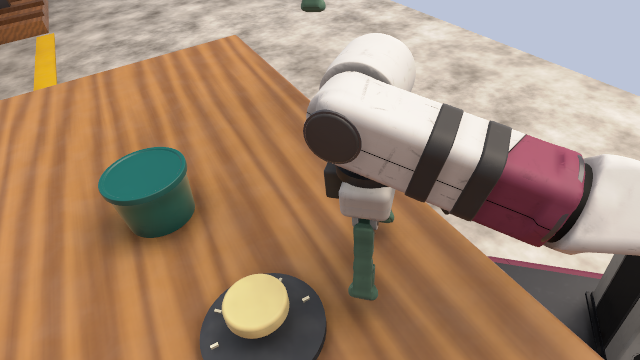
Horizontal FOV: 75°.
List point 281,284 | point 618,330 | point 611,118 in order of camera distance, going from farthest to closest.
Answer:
point 611,118 → point 618,330 → point 281,284

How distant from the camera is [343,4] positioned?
12.213ft

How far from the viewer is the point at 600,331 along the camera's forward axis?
957 mm

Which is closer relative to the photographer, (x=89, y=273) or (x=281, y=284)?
(x=281, y=284)

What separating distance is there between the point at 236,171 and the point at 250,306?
30.3 centimetres

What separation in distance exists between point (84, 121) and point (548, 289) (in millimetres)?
1164

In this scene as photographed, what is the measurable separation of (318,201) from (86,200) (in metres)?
0.37

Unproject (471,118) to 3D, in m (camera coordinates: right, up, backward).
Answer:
(0.103, 0.042, -0.285)

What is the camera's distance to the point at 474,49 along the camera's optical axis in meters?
2.75

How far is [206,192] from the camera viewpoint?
63.5cm

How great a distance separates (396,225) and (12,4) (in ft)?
18.13

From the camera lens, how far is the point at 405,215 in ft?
1.82

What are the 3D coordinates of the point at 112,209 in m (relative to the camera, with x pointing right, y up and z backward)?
(-0.312, -0.044, -0.627)

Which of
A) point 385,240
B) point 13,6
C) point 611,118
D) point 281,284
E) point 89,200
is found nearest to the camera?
point 281,284

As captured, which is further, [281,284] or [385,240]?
[385,240]

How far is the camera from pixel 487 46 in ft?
9.07

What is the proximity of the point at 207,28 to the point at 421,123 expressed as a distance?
3711 mm

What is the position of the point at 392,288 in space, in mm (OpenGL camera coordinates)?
(82, -123, -471)

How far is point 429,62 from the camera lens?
2672 mm

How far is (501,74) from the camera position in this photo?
245.7 cm

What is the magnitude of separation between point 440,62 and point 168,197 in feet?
8.04

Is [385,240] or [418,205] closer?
[385,240]

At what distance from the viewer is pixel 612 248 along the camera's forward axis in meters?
0.25
